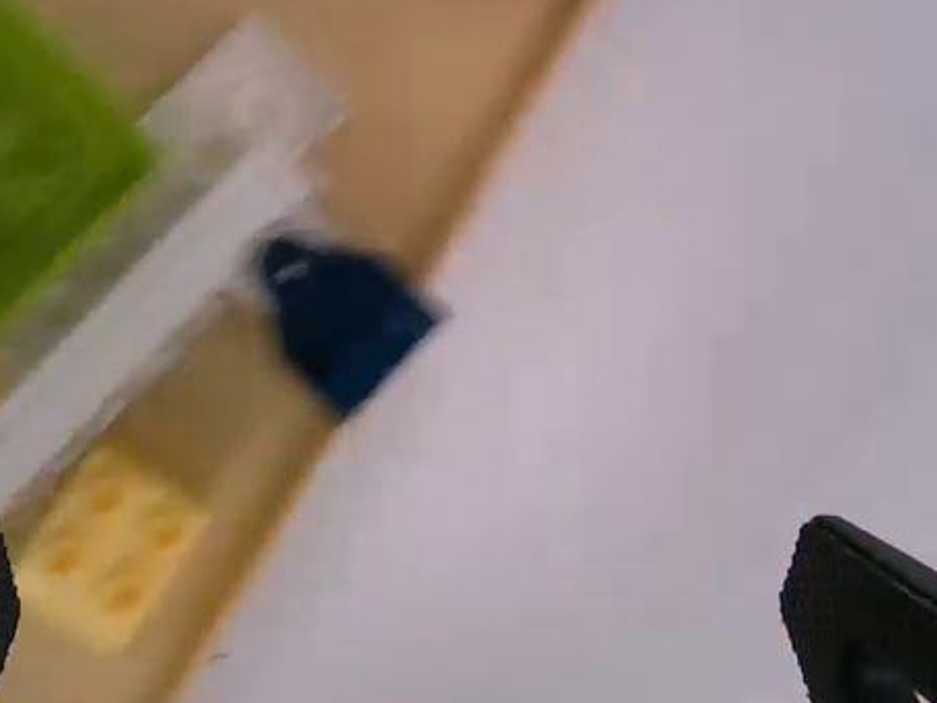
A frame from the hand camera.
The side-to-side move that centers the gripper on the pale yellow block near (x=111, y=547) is 6.8 centimeters left.
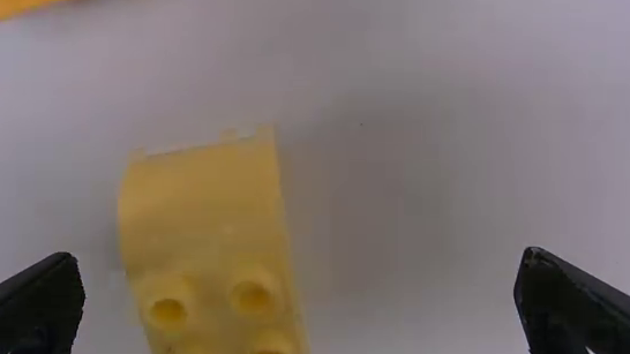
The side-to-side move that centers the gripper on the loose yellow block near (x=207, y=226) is 1.7 centimeters left.
